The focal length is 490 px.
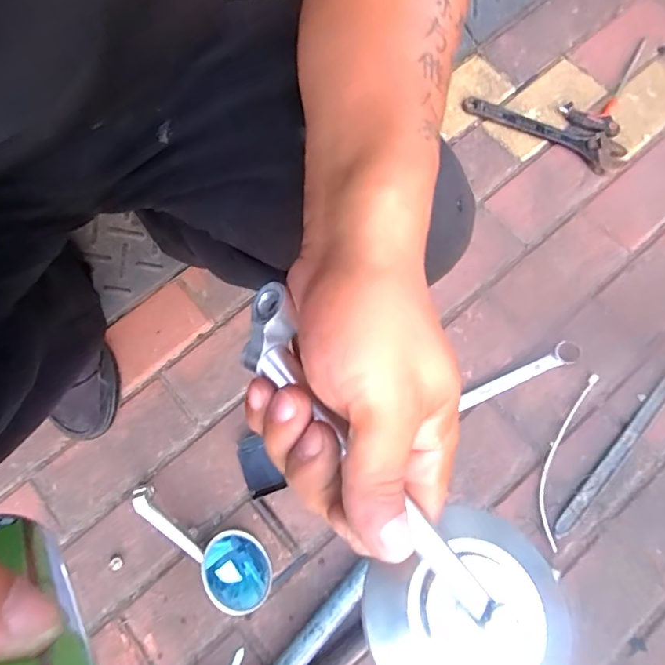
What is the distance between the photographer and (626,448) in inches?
24.20

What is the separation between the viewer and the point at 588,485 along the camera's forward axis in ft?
1.954

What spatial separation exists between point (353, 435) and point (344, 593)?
1.472 feet

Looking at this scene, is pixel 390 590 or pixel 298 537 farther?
pixel 298 537

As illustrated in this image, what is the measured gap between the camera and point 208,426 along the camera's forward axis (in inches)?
24.76

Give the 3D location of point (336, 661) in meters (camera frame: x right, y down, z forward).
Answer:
(0.003, 0.357, 0.536)

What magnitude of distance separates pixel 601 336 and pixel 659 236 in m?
0.180

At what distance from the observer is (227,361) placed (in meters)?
0.641

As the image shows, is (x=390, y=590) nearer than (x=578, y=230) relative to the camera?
Yes

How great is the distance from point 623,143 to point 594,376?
36.7cm

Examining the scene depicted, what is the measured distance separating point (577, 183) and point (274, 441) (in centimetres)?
70.3

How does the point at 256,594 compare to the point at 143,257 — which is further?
the point at 143,257

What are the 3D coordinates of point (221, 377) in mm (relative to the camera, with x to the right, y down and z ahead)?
(-147, 59, 635)

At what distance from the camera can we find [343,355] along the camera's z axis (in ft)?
0.534

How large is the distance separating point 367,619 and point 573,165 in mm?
725

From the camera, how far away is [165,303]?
0.667 m

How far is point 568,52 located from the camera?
0.802m

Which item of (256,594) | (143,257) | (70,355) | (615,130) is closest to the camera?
(70,355)

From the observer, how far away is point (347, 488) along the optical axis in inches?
6.95

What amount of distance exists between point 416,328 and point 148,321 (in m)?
0.565

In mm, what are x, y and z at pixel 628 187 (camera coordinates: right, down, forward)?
(428, -210, 725)

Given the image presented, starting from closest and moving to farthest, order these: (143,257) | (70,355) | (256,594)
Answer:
(70,355) → (256,594) → (143,257)

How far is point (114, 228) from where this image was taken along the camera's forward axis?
2.123 feet
